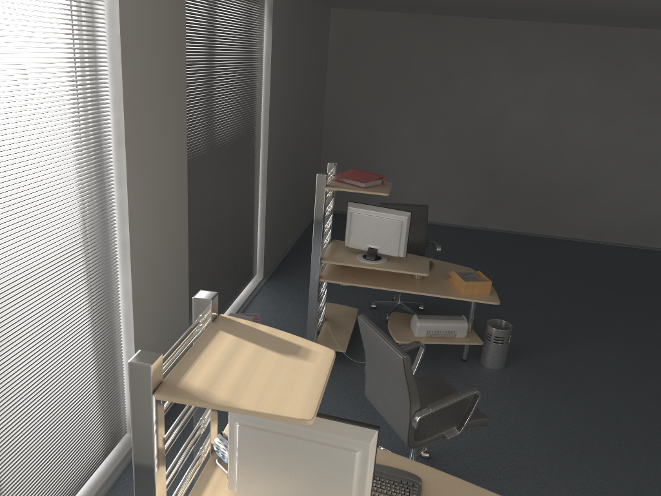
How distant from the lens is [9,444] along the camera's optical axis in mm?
2470

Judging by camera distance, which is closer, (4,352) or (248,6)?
(4,352)

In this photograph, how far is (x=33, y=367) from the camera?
2.57 m

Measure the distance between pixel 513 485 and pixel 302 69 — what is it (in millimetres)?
5116

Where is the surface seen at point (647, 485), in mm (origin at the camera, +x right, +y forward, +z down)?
(1990, 3598, 1495)

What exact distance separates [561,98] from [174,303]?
6.44 meters

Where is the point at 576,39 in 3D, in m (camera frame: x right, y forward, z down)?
(3.33, 7.74, -2.82)

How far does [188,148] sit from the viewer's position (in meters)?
3.99

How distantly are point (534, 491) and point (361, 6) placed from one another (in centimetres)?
620

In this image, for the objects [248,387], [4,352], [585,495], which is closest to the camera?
[248,387]

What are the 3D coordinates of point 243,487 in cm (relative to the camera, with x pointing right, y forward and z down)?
(-30, 199, 83)

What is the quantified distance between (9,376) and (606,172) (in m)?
8.03

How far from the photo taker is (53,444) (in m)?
2.80

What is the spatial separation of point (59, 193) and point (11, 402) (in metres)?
0.94

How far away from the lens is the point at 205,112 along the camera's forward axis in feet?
13.8

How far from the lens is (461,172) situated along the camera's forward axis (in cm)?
857

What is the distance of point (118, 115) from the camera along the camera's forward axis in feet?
9.70

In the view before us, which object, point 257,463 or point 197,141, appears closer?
point 257,463

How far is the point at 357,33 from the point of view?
323 inches

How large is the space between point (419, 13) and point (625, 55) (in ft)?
9.26

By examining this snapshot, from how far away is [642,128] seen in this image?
796 centimetres

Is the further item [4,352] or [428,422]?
[428,422]

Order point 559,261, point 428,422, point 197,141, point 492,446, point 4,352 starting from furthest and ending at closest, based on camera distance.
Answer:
point 559,261
point 197,141
point 492,446
point 428,422
point 4,352
